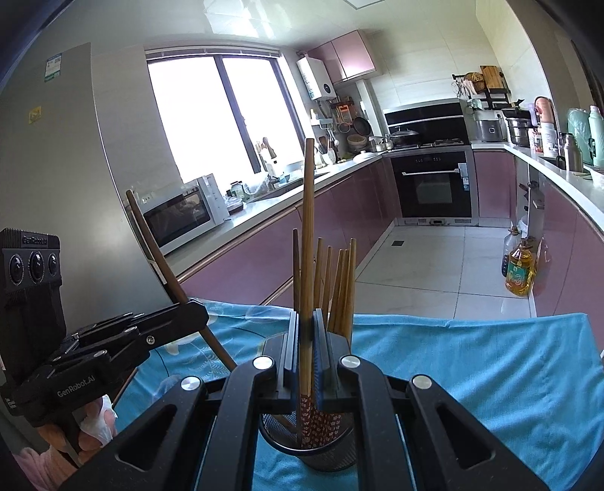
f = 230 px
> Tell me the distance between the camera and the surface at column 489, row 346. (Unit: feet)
About 0.7 feet.
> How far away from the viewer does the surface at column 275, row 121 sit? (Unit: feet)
About 6.4 feet.
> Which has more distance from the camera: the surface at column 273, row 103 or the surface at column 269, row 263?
The surface at column 273, row 103.
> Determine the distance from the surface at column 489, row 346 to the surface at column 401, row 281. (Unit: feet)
About 4.6 feet.
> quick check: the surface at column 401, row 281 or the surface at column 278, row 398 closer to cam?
The surface at column 278, row 398.
